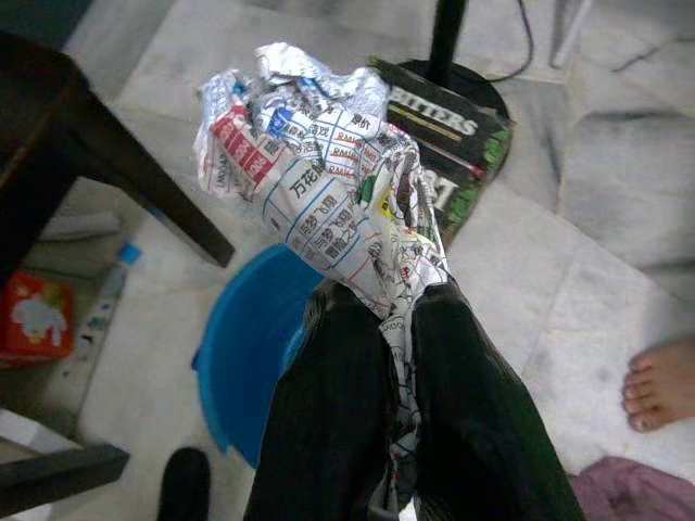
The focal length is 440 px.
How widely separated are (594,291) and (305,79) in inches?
27.73

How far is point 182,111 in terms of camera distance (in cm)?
79.1

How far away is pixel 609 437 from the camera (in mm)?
617

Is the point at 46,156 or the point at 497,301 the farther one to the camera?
the point at 497,301

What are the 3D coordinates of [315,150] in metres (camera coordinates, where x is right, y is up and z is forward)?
(-0.006, 0.019, 0.079)

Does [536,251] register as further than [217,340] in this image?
Yes

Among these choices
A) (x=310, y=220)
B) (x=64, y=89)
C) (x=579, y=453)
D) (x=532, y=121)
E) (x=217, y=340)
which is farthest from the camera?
(x=532, y=121)

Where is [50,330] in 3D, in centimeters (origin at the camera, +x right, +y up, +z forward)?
(-44.2, -10.8, 64.2)

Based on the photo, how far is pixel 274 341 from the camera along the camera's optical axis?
1.952ft

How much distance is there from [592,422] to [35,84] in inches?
29.17

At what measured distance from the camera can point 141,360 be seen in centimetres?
67.5

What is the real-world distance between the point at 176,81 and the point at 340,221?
864 millimetres

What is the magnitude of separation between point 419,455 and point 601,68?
90.2 centimetres

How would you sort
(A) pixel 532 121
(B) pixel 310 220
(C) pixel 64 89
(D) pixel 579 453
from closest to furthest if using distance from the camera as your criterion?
(B) pixel 310 220
(C) pixel 64 89
(D) pixel 579 453
(A) pixel 532 121

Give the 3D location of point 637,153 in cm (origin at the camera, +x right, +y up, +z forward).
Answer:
(47.8, 17.2, 72.6)

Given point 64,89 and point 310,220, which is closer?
point 310,220

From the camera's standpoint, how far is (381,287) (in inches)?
2.77

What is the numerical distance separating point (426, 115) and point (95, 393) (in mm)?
634

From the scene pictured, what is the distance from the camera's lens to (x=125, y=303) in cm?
70.0

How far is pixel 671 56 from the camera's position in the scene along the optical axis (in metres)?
0.779

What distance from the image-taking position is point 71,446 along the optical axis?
56.8cm

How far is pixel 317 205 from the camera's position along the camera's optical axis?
0.072 metres

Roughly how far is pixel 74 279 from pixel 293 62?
2.529 feet
